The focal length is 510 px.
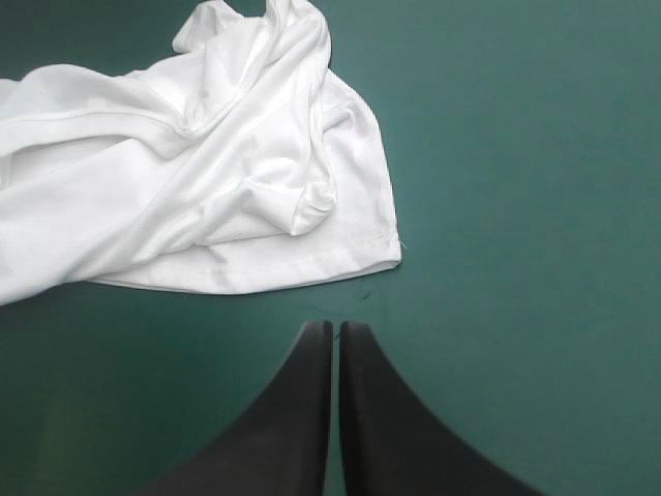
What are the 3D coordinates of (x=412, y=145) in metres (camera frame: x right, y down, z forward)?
(0.061, -0.077, 0.380)

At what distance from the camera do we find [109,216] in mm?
373

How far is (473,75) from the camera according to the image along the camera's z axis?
0.39 metres

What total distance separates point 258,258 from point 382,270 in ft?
0.29

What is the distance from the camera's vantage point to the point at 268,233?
1.188 feet

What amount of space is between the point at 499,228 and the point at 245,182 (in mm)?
178

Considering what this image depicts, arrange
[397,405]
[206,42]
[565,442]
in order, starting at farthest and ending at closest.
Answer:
[206,42]
[565,442]
[397,405]

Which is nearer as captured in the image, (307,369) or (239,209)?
(307,369)

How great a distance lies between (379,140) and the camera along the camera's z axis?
382 millimetres

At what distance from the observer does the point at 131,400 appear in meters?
0.34

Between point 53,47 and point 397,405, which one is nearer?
point 397,405

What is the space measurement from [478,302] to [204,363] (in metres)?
0.19

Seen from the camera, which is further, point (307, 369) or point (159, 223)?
point (159, 223)

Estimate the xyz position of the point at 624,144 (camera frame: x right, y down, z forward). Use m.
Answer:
(0.207, -0.073, 0.361)

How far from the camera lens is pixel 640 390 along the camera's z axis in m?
0.31

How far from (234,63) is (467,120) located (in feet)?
0.60

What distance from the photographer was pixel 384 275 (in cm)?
35.1

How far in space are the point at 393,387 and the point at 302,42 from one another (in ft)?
1.20

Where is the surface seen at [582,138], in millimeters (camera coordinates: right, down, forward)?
(181, -79, 366)

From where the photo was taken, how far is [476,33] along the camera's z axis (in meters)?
0.40

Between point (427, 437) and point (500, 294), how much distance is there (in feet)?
0.92

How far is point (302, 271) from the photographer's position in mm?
355

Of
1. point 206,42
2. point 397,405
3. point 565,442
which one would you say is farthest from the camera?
point 206,42
